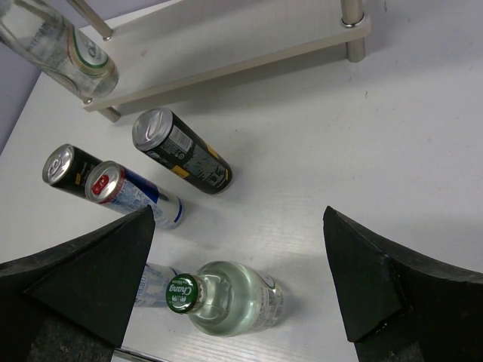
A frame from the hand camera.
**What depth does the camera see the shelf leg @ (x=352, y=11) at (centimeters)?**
35

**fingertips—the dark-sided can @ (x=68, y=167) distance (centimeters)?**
29

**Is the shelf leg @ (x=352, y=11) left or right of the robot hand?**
right

